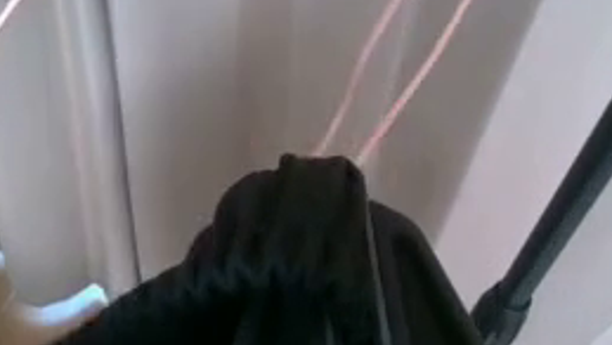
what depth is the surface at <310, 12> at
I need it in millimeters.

720 millimeters

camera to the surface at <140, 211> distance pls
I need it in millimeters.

1020 millimeters

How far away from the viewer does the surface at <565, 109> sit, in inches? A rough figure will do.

27 inches

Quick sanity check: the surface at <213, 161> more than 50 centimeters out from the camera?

Yes

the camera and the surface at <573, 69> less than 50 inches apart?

Yes

